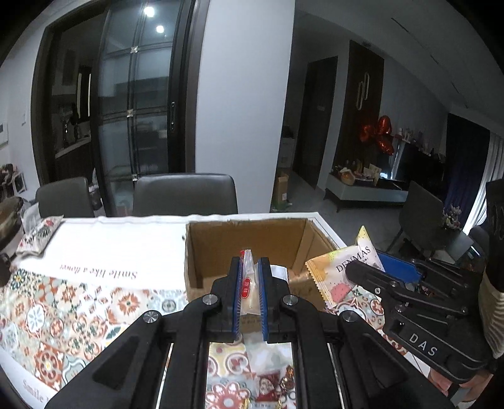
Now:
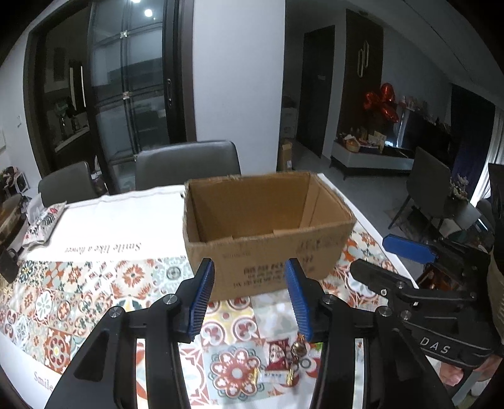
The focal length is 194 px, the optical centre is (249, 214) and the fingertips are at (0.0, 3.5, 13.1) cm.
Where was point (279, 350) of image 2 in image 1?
[268, 384]
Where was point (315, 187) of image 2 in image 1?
[309, 233]
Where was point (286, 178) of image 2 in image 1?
[282, 224]
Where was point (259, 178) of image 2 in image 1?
[256, 223]
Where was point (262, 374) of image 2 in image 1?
[253, 404]
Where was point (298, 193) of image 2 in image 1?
[292, 239]
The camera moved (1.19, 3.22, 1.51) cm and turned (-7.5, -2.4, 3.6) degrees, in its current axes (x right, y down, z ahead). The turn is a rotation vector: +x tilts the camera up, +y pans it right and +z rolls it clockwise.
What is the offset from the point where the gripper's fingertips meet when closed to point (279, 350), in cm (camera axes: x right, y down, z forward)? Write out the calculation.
Match in image 1: (268, 384)
Lens distortion: too large to triangulate
Estimated depth ≈ 22.1 cm
Right of the camera ≈ 4.1 cm
Down from the camera ≈ 19.2 cm
Offset = (right, down, depth) − fingertips = (4.1, 19.2, 22.1) − (0.0, 3.5, 13.1) = (4.1, 15.7, 9.0) cm
Between the fingers? no
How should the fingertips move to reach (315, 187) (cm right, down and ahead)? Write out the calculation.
Match in image 1: (309, 233)
Lens distortion: too large to triangulate
Estimated depth ≈ 34.4 cm
Right of the camera ≈ 12.2 cm
Down from the camera ≈ -5.0 cm
Offset = (right, down, depth) − fingertips = (12.2, -5.0, 34.4) − (0.0, 3.5, 13.1) = (12.2, -8.5, 21.3) cm
Between the fingers? no
